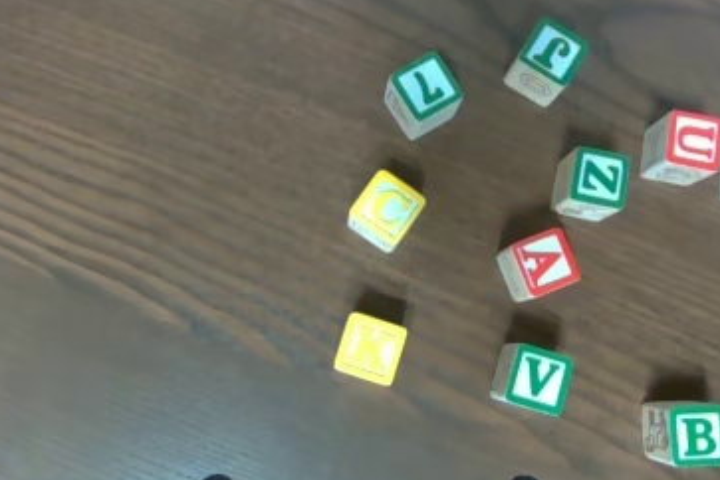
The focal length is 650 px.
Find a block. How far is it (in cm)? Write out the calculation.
Position in the image: (546, 66)
Endpoints: (522, 48), (571, 78)
Apparent size = √((571 − 522)² + (78 − 48)²) = 57 px
True size ≈ 3.1 cm
Distance = focal length × true size ÷ apparent size = 650 × 3.1 ÷ 57 = 35.4 cm
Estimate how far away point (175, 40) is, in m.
0.36
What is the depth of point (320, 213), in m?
0.36
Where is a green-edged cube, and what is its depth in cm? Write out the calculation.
Position in the image: (532, 371)
Endpoints: (525, 408), (540, 350)
Apparent size = √((540 − 525)² + (408 − 350)²) = 60 px
True size ≈ 3.0 cm
Distance = focal length × true size ÷ apparent size = 650 × 3.0 ÷ 60 = 32.5 cm
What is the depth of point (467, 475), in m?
0.35
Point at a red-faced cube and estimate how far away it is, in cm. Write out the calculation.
Position in the image: (538, 262)
Endpoints: (504, 279), (572, 252)
Apparent size = √((572 − 504)² + (279 − 252)²) = 73 px
True size ≈ 3.8 cm
Distance = focal length × true size ÷ apparent size = 650 × 3.8 ÷ 73 = 33.8 cm
